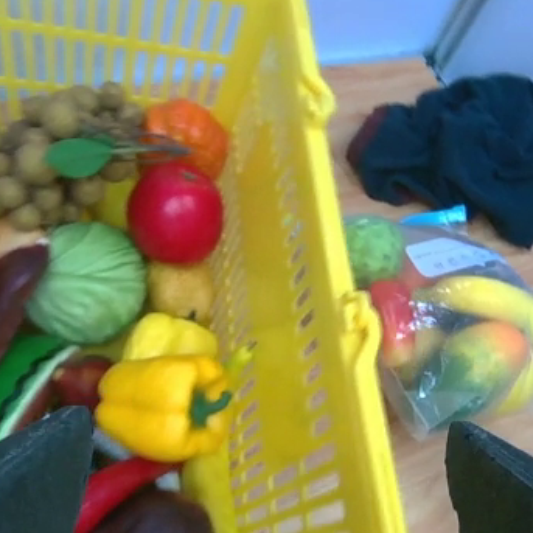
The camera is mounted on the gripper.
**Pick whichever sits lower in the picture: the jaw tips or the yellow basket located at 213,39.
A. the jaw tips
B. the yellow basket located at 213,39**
A.

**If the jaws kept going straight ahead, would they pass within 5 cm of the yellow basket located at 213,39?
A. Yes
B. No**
B.

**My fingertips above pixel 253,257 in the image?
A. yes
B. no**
B.

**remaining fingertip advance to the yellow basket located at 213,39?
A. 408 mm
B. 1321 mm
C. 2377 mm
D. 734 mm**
A.

